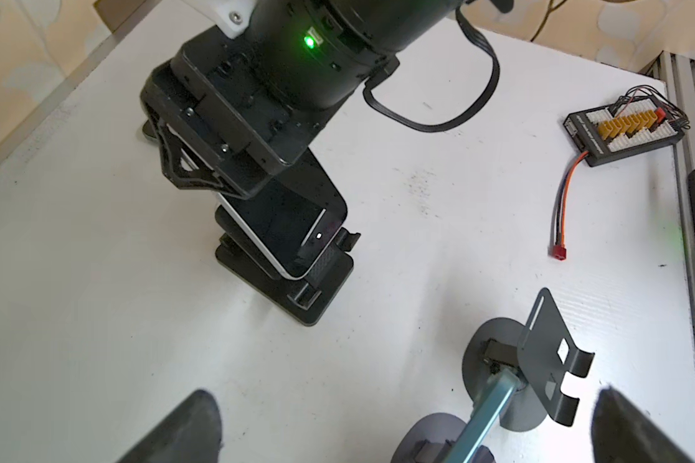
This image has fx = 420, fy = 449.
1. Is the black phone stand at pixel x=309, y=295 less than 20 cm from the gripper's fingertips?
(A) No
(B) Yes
(A) No
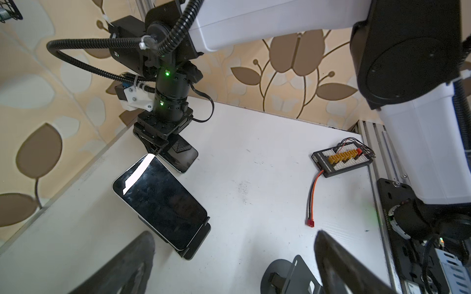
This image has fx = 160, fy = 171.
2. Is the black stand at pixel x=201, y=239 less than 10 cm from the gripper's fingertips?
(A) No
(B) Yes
(A) No
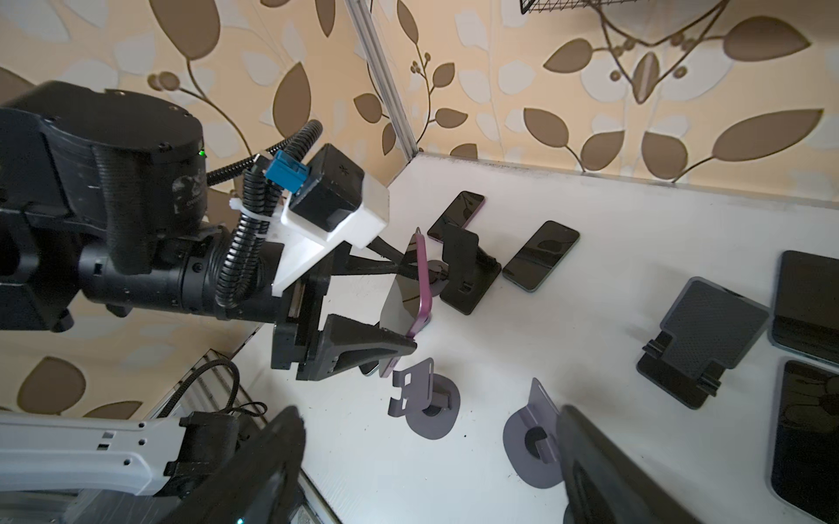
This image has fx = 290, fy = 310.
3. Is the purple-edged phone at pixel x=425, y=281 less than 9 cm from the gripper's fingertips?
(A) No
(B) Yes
(A) No
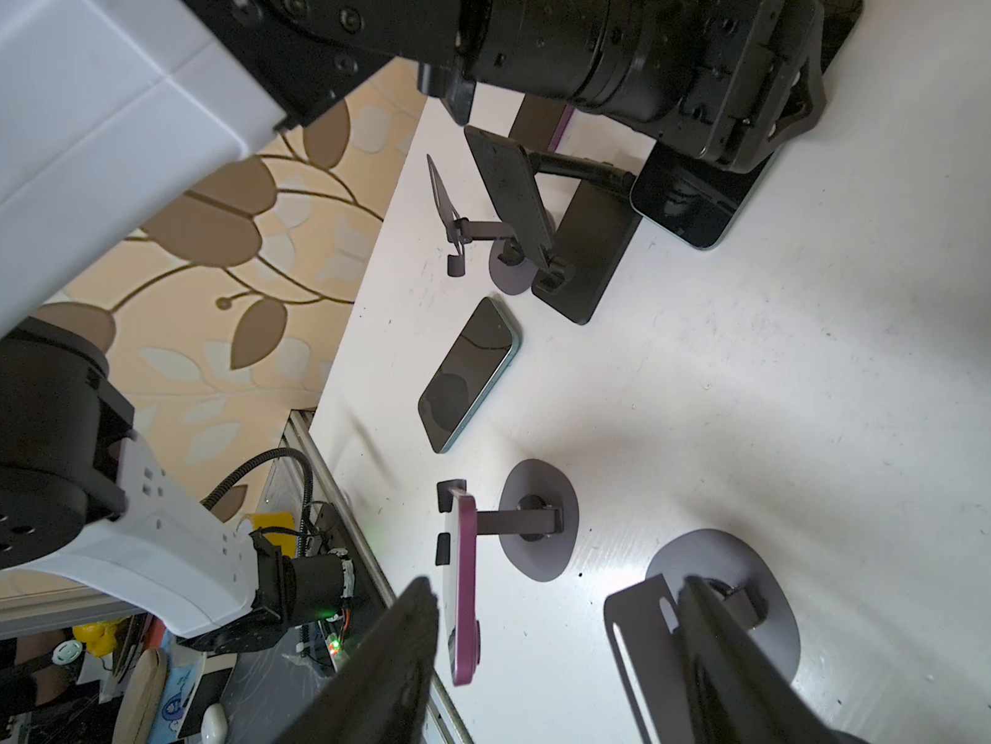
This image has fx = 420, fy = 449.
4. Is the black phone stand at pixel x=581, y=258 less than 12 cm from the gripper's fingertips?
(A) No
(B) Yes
(A) No
